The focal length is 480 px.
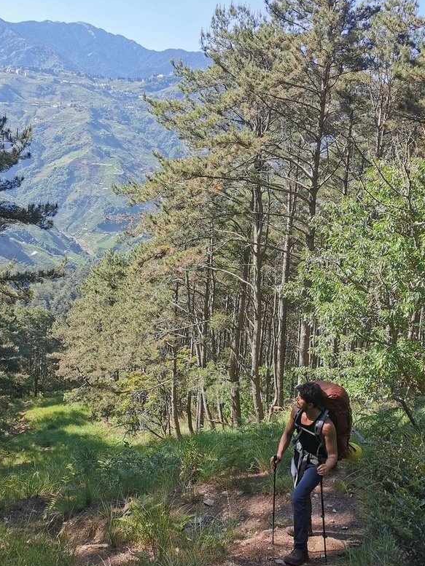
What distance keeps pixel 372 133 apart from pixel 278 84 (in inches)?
283

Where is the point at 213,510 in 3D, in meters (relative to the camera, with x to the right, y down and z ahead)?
(0.02, 2.75, 5.99)

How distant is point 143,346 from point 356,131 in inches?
477

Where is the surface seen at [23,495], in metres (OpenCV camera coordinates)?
(-2.72, 3.06, 7.12)

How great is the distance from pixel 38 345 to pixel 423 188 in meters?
57.4

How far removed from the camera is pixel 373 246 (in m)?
8.49

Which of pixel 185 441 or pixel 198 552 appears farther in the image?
pixel 185 441

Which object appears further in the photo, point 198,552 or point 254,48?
point 254,48

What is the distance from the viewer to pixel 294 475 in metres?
4.67

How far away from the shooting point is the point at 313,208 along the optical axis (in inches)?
542

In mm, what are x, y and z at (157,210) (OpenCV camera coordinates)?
(-2064, -2765, 18103)

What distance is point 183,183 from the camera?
1345 cm

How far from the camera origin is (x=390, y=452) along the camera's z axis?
3.86m

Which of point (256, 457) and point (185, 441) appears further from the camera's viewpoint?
point (185, 441)

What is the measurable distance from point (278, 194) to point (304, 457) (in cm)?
1799

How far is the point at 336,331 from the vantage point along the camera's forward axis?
892 cm

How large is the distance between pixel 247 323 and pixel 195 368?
9896mm

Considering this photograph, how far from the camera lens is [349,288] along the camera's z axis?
861 centimetres

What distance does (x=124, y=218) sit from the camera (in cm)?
1735

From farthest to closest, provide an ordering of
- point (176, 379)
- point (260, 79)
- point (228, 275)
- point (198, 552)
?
point (228, 275)
point (176, 379)
point (260, 79)
point (198, 552)

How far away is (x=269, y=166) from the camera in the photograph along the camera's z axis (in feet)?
48.6

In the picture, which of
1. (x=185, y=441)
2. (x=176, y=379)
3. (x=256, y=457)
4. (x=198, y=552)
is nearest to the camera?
(x=198, y=552)

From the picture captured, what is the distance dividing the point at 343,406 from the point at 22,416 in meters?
34.3
